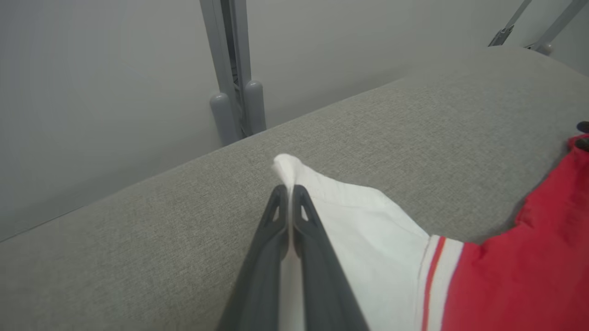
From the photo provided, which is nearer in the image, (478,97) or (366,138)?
(366,138)

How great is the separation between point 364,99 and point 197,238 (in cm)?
25.6

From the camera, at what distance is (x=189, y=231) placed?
164 millimetres

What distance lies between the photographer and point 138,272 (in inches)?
5.67

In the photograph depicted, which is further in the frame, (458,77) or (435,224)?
(458,77)

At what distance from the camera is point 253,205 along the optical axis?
0.180 meters

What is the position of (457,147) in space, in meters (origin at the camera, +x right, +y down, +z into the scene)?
(0.179, -0.031, 0.242)

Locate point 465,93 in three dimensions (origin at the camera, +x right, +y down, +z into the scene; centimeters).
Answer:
(25.3, -12.2, 32.5)

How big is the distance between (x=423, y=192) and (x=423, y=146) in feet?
0.213

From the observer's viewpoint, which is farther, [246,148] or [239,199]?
[246,148]

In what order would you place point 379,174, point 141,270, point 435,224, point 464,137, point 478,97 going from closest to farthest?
point 141,270
point 435,224
point 379,174
point 464,137
point 478,97

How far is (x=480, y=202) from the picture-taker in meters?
0.197

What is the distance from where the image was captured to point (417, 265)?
157 millimetres

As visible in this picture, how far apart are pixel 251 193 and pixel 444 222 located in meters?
0.160

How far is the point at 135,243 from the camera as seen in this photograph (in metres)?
0.156

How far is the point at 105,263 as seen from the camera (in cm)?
14.7

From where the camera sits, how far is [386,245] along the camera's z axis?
0.541ft

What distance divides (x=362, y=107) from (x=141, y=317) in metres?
0.289

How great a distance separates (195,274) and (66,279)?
83 mm

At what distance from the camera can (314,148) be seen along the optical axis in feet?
0.746

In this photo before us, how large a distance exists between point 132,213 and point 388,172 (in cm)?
22.0

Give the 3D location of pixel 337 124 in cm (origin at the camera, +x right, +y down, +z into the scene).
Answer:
(4.9, -5.7, 25.6)

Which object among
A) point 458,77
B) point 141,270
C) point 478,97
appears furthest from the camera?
point 458,77
